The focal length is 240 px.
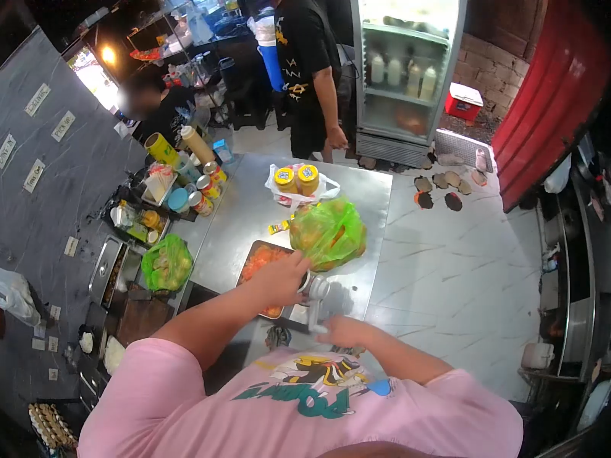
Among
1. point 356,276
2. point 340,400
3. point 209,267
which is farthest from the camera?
point 209,267

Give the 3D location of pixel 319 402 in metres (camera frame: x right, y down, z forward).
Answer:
(0.020, 0.226, 0.244)

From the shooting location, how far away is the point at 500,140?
141.1cm

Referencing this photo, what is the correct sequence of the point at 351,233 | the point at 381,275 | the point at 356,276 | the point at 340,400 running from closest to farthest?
the point at 340,400, the point at 351,233, the point at 356,276, the point at 381,275

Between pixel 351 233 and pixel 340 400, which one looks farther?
pixel 351 233

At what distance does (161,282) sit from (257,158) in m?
0.709

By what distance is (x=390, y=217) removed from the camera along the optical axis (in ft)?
5.446

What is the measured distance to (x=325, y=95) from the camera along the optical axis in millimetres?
831

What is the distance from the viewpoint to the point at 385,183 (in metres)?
0.885

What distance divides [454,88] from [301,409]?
3043 mm

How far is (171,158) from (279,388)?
0.964 metres

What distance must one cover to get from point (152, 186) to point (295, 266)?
798 mm

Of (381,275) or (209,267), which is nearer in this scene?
(209,267)

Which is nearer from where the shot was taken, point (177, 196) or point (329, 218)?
point (329, 218)

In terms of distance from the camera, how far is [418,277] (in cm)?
141.5

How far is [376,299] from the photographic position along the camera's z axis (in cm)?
143.3

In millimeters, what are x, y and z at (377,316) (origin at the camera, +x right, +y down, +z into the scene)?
(467, 560, 1390)

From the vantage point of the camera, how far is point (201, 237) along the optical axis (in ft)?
3.054

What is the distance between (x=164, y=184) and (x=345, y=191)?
0.767 metres

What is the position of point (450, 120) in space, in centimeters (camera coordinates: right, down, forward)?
(161.5, -118.9, 201.2)

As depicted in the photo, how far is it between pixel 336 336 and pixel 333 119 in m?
0.837

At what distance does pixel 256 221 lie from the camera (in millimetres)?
970

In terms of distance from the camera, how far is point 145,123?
130.4 centimetres
